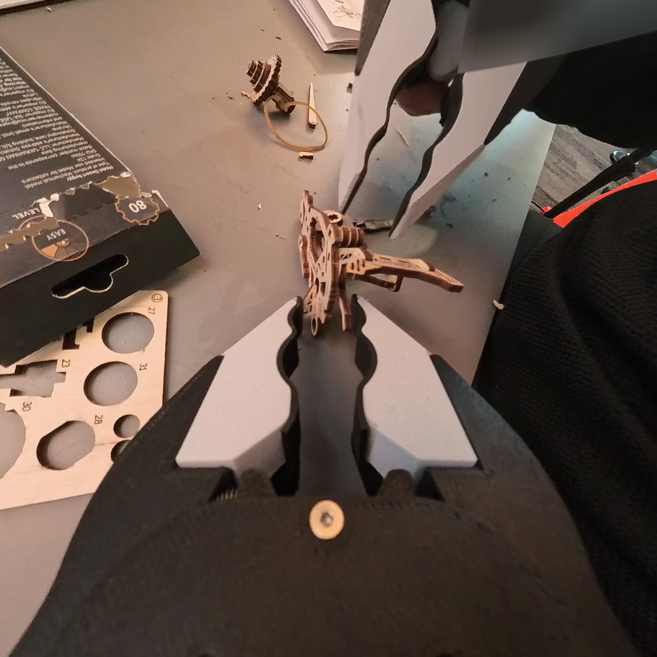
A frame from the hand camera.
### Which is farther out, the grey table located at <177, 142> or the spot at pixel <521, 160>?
spot at pixel <521, 160>

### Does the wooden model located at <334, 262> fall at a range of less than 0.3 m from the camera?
yep

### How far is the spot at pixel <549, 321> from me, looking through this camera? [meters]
0.156

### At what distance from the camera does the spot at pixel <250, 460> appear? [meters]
0.064

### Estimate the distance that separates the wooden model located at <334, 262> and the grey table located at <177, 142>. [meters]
0.149

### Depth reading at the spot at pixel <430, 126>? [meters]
0.287

